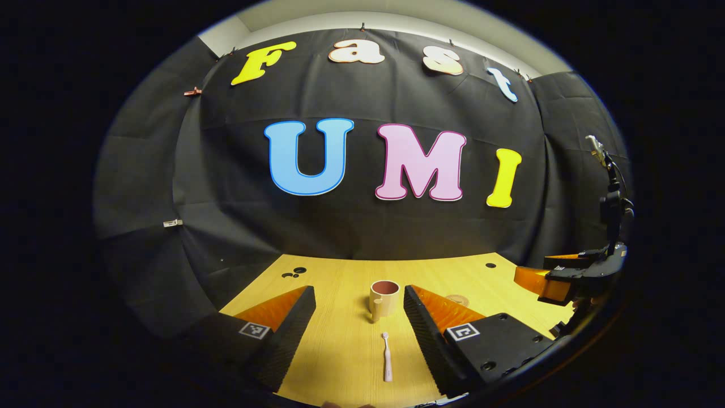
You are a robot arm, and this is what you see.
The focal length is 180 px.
[request] How far is the point at <325, 315> from me, looking through this camera?
[reply] 16.1 inches
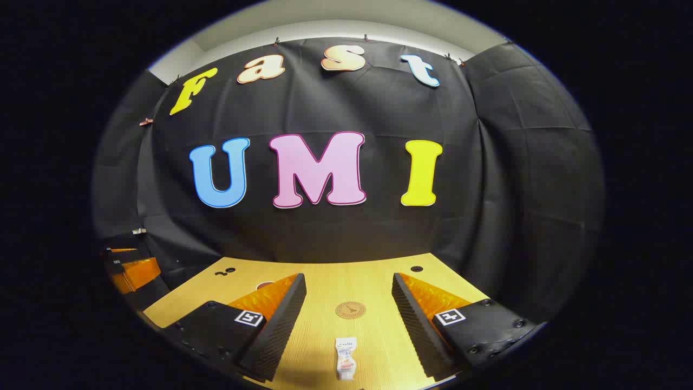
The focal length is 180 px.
[request] How far is the point at <237, 148> from me, looking through this camera?
[reply] 22.6 inches
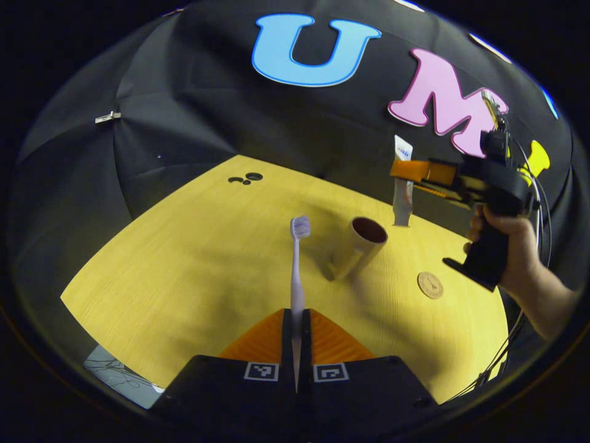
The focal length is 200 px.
[request] How far is the point at <332, 138> from me, looking through this camera?
[reply] 20.9 inches
